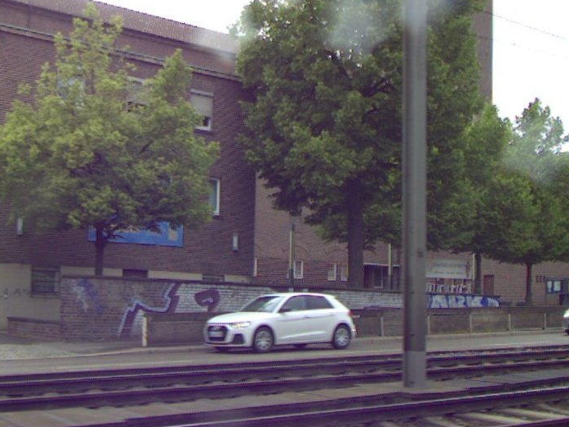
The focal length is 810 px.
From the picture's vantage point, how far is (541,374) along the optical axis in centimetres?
1200

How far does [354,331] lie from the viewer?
2125 centimetres

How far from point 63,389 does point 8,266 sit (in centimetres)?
1831

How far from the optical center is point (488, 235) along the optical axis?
4469 centimetres

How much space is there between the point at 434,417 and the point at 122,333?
14013mm

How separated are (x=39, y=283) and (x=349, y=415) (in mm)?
20154

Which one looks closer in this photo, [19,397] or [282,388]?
[19,397]

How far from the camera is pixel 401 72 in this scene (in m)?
11.0

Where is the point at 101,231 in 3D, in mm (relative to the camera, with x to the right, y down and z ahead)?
(-5358, 512, 23096)

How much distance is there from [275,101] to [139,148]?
22.7ft

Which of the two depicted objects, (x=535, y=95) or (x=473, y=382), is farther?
(x=535, y=95)

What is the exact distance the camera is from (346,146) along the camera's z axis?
1123 inches

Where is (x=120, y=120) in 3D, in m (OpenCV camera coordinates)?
(-4.55, -2.48, 22.03)

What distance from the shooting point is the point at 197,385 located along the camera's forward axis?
31.7 ft

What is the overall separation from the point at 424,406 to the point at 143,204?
610 inches

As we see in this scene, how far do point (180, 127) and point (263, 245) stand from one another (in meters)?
37.3

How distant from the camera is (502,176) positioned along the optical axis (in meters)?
44.2

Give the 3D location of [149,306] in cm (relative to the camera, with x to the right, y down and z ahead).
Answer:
(-380, 249, 2218)

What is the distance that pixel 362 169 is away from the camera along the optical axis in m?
34.5

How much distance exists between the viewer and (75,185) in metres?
21.1

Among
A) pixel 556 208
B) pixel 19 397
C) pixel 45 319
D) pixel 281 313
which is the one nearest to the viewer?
pixel 19 397

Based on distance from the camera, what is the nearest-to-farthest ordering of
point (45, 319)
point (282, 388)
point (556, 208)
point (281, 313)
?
point (282, 388), point (281, 313), point (45, 319), point (556, 208)

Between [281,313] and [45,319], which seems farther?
[45,319]
